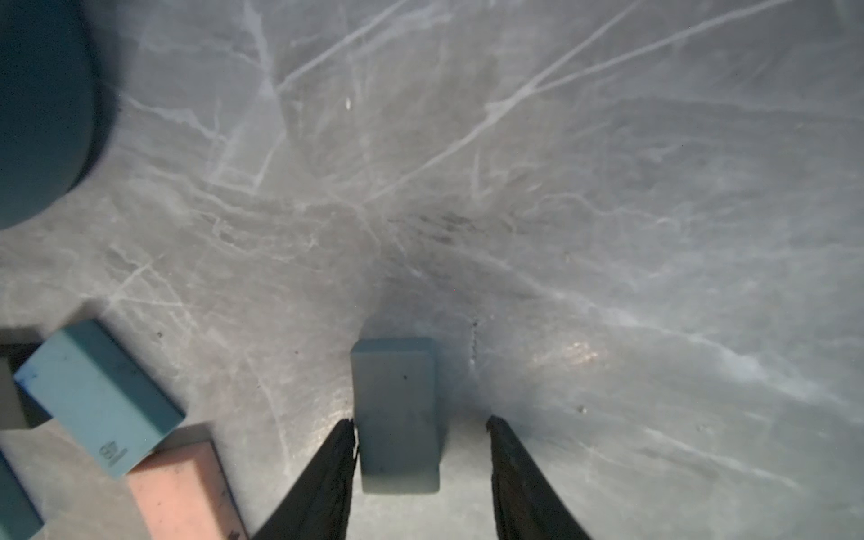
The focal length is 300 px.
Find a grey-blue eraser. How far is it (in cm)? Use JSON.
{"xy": [391, 364], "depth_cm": 9.0}
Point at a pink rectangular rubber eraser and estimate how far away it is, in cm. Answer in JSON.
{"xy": [178, 484], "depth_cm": 9.8}
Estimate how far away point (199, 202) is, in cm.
9.4
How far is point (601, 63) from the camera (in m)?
0.083
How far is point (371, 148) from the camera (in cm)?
8.9
